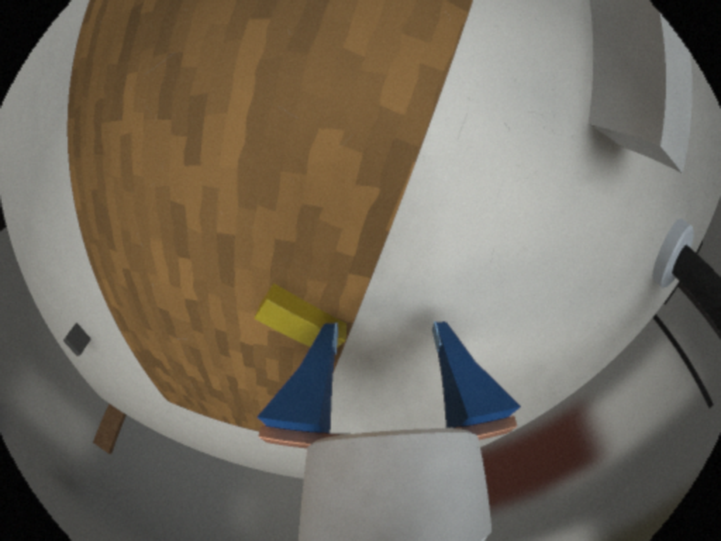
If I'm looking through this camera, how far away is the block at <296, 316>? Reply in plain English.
That's 0.132 metres.
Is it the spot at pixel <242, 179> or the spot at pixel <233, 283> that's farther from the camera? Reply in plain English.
It's the spot at pixel <233, 283>.
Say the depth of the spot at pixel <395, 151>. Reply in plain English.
It's about 0.097 metres away.
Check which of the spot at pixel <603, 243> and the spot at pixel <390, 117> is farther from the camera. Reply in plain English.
My answer is the spot at pixel <603, 243>.
